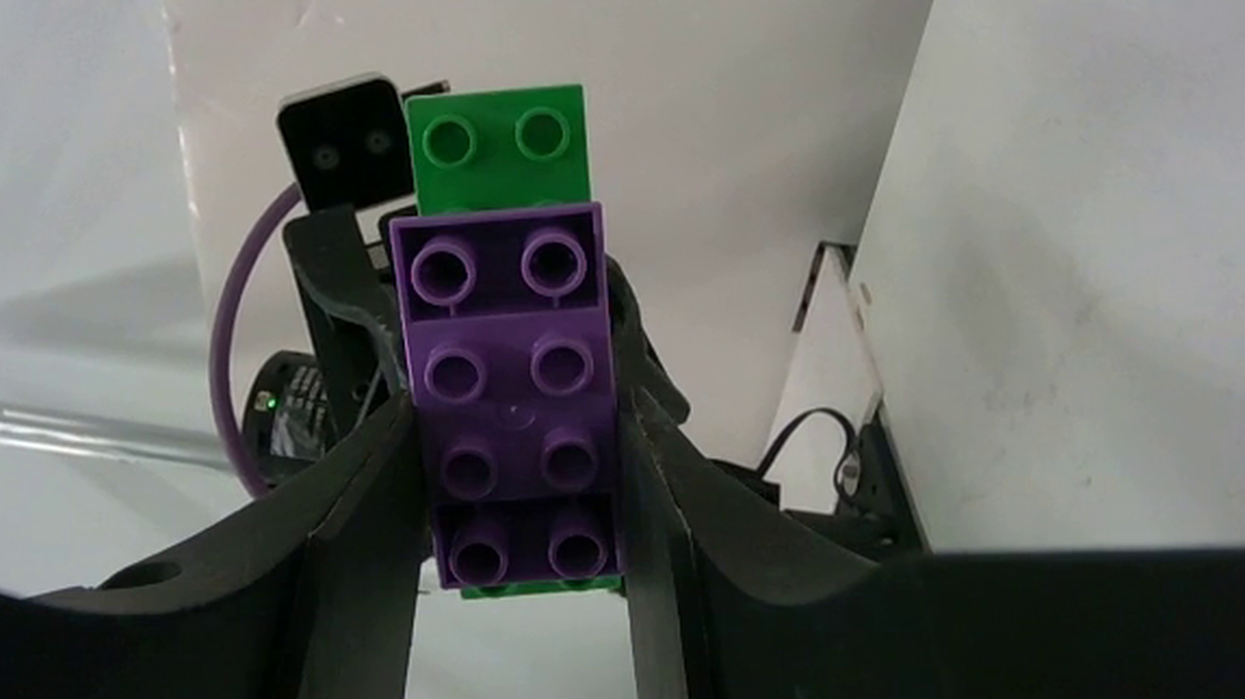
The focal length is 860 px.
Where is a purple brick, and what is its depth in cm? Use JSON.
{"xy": [520, 394], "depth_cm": 13.7}
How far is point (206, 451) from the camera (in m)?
0.822
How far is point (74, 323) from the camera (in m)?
0.890
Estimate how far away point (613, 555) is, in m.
0.145
